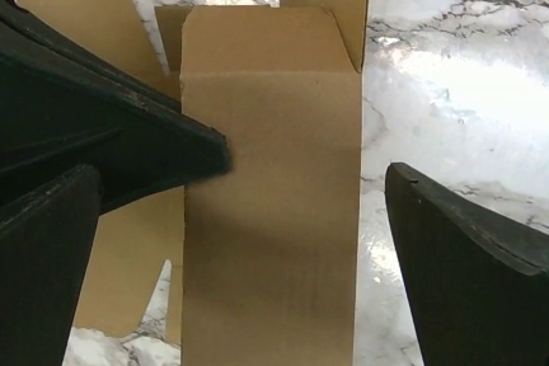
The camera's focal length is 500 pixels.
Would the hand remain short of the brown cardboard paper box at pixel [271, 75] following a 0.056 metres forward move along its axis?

no

